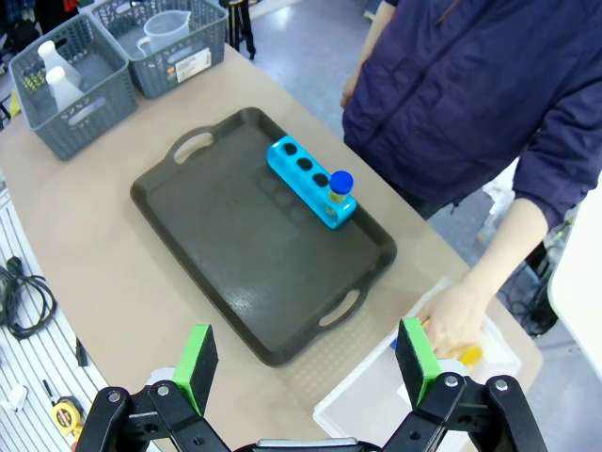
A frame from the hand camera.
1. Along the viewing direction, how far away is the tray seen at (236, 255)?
approx. 21.2in
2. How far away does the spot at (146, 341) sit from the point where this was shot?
approx. 18.8in
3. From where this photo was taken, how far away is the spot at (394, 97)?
approx. 22.3in
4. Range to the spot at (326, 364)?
approx. 19.6in
